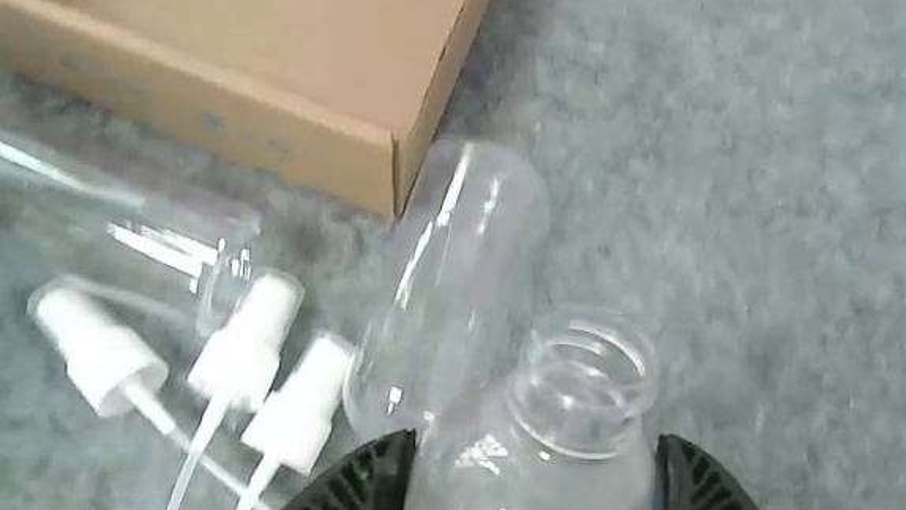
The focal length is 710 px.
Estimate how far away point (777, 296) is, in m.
0.265
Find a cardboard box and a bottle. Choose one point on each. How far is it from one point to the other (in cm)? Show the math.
Cardboard box: pixel (306, 70), depth ≈ 26.3 cm
Bottle: pixel (467, 237), depth ≈ 25.7 cm
Offset across the image ≈ 8.6 cm
Depth offset = 26.3 − 25.7 = 0.6 cm
Distance = √(offset across the image² + depth offset²) = √(8.6² + 0.6²) = 8.6 cm
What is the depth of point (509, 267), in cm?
25.6
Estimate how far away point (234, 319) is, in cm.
23.4
